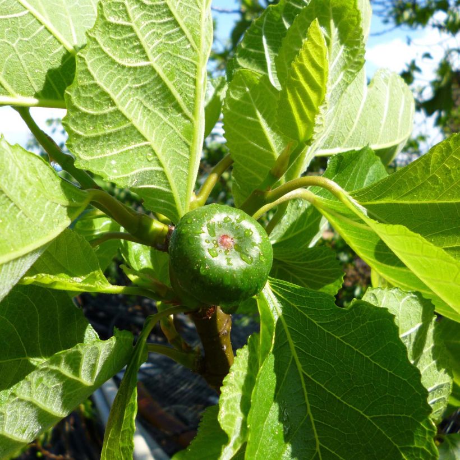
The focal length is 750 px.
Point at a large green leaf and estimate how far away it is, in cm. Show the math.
Pixel: (251, 130)
Opposite edges: (240, 203), (251, 71)
Size in pixels = √((251 − 240)² + (203 − 71)²) = 132 px
True size ≈ 6.1 cm
Distance from the camera = focal length × true size ÷ size in pixels = 750 × 6.1 ÷ 132 = 34.7 cm
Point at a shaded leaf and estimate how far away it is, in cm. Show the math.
Pixel: (418, 341)
Opposite edges: (395, 288), (446, 405)
Size in pixels = √((446 − 395)² + (405 − 288)²) = 128 px
True size ≈ 5.9 cm
Distance from the camera = focal length × true size ÷ size in pixels = 750 × 5.9 ÷ 128 = 34.6 cm
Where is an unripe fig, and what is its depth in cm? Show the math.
Pixel: (220, 254)
Opposite edges: (175, 228), (264, 283)
Size in pixels = √((264 − 175)² + (283 − 228)²) = 105 px
True size ≈ 4.2 cm
Distance from the camera = focal length × true size ÷ size in pixels = 750 × 4.2 ÷ 105 = 30.0 cm
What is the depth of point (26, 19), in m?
0.323
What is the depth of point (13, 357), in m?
0.326
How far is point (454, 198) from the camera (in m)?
0.303
